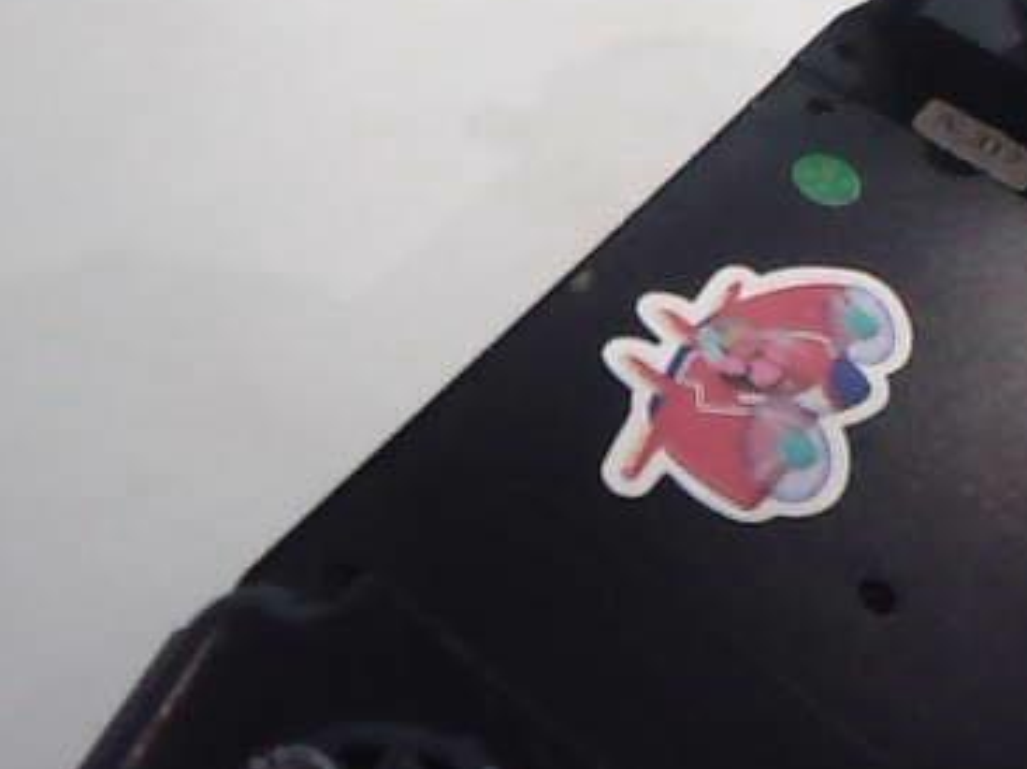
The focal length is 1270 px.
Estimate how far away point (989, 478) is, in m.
0.17
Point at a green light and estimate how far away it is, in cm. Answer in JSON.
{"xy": [826, 175], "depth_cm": 19.1}
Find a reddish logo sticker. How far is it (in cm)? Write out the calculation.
Location: (750, 383)
Opposite edges: (632, 394), (885, 394)
Span in the image = 885 - 632 = 253 px
Real span ~ 3.5 cm
Distance = focal length * real span / span in the image = 1270 * 3.5 / 253 = 17.6 cm
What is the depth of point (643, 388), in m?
0.16
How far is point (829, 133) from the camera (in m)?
0.20
